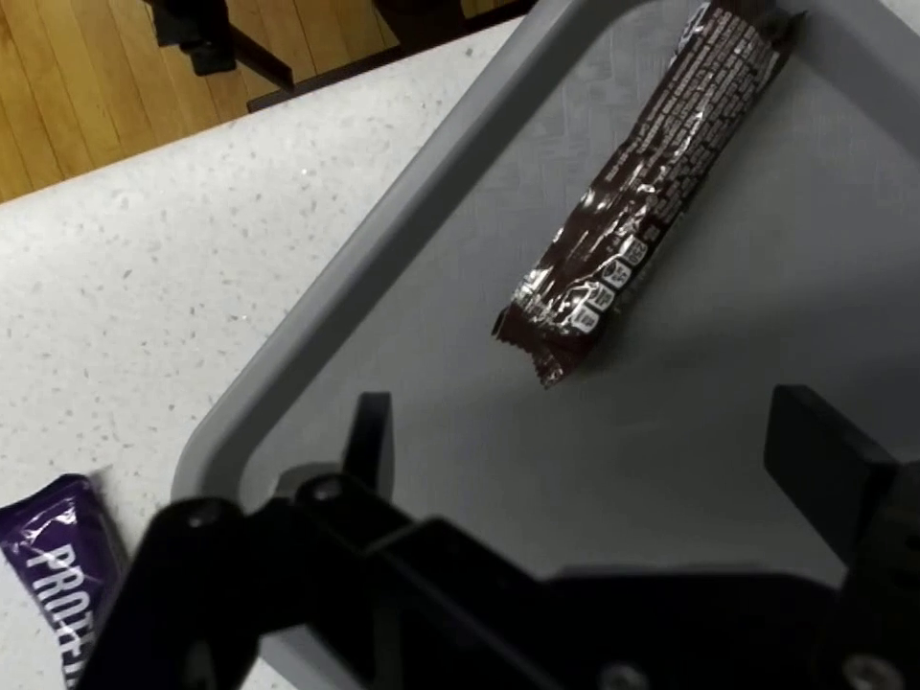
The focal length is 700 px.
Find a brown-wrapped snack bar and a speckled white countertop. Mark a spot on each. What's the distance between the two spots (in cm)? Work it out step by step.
Brown-wrapped snack bar: pixel (644, 195), depth ≈ 21.3 cm
Speckled white countertop: pixel (70, 345), depth ≈ 27.6 cm
Offset in the image plane ≈ 21.4 cm
Depth offset = 27.6 - 21.3 = 6.3 cm
Straight-line distance = √(offset in the image plane² + depth offset²) = √(21.4² + 6.3²) = 22.3 cm
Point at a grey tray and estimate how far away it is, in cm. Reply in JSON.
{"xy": [395, 250], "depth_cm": 24.3}
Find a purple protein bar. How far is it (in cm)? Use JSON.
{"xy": [58, 566], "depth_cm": 26.9}
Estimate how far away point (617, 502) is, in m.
0.26
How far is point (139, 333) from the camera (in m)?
0.27
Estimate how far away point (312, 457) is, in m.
0.27
